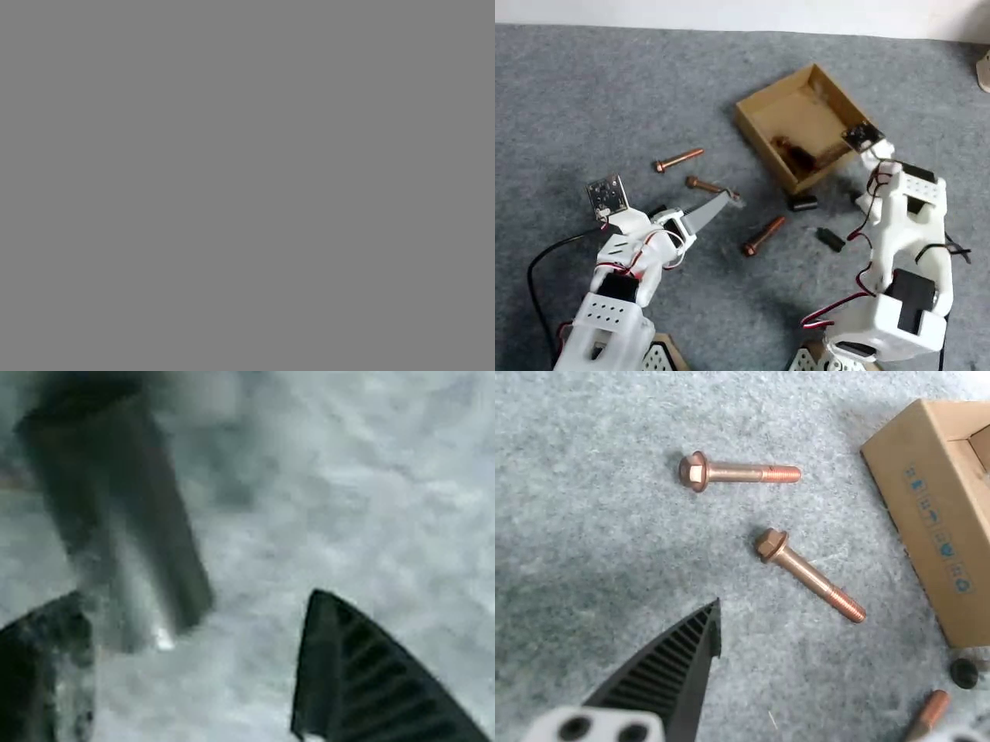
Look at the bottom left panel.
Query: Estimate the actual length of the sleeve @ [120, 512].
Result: 3.8 cm
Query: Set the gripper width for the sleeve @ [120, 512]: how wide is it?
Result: 1.7 cm
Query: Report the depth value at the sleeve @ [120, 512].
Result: 12.2 cm
